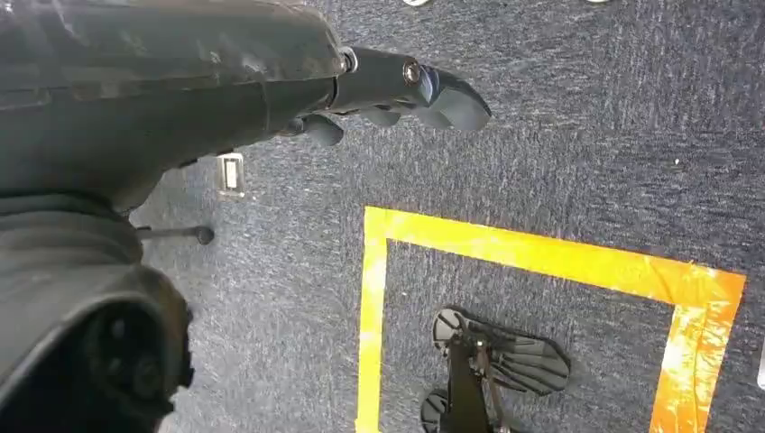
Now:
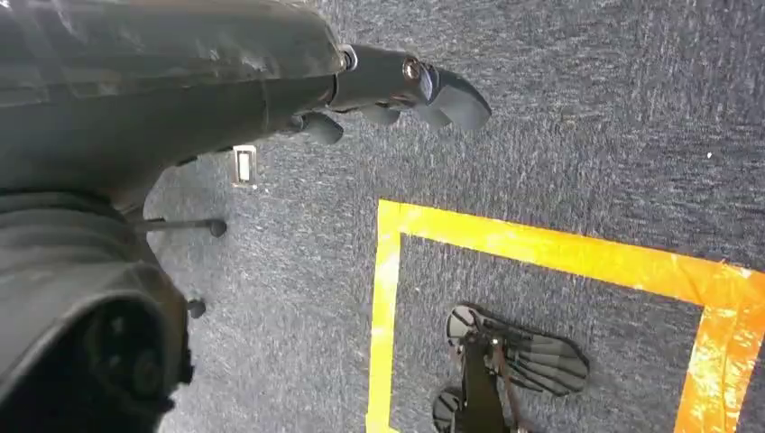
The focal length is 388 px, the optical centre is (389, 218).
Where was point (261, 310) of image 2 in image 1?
[249, 318]
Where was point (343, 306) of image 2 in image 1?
[331, 312]
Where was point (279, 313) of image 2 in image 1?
[267, 320]
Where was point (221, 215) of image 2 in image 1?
[208, 223]
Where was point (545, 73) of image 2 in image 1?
[523, 83]
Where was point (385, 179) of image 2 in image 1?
[371, 186]
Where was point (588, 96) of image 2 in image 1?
[564, 105]
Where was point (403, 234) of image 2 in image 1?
[390, 240]
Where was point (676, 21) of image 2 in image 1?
[643, 35]
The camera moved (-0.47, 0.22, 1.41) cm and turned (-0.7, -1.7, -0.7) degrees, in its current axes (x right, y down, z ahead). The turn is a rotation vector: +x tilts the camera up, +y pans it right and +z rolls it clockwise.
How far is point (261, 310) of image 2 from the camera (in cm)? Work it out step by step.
Match in image 1: (249, 318)
Lens distortion: small
Without the rotation = (249, 318) rotated by (0.7, 1.7, 0.7) degrees = (261, 310)
Disparity in x = 261 − 261 = 0 px, too small to triangulate
Depth by eye ≈ 104.2 cm
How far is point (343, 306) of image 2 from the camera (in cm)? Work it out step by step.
Match in image 1: (331, 312)
Lens distortion: small
Without the rotation = (331, 312) rotated by (0.7, 1.7, 0.7) degrees = (342, 306)
Disparity in x = 342 − 343 = -1 px, too small to triangulate
Depth by eye ≈ 85.2 cm
